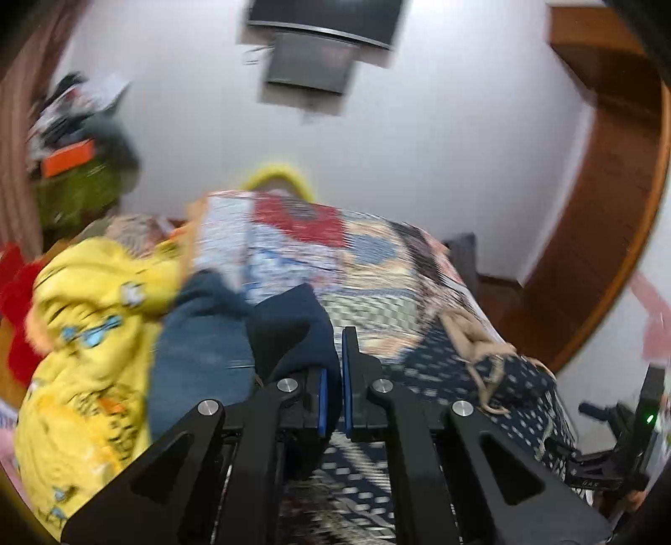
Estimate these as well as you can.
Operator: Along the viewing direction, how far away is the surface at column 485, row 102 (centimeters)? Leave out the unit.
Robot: 105.0
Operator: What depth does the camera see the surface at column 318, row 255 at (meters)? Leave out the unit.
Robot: 0.560
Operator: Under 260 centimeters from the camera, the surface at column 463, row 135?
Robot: yes
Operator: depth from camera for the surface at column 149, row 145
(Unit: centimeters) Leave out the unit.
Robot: 98.1
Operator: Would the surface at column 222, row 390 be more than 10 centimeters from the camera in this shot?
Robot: yes
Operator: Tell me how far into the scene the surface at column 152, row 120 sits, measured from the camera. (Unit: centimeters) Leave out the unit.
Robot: 91.0
